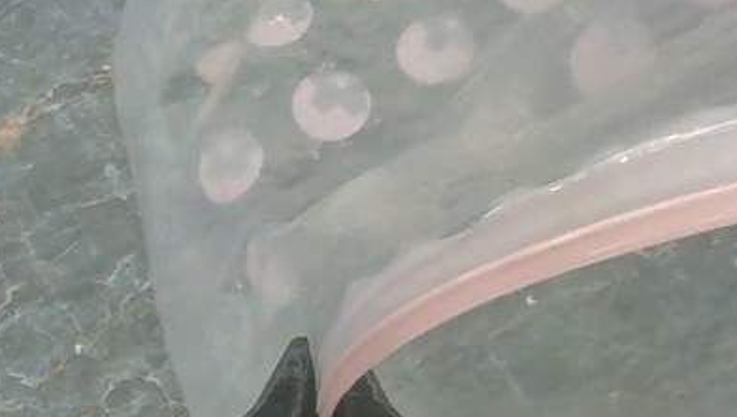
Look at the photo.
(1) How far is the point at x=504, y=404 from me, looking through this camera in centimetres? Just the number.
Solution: 29.3
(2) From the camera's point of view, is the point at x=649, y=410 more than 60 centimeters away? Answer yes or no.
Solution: no
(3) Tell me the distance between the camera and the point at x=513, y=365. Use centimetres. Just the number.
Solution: 29.8
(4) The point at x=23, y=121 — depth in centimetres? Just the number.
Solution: 34.7
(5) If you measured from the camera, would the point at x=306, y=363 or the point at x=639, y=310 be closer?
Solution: point at x=306, y=363
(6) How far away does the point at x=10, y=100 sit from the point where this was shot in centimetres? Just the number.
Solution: 35.2
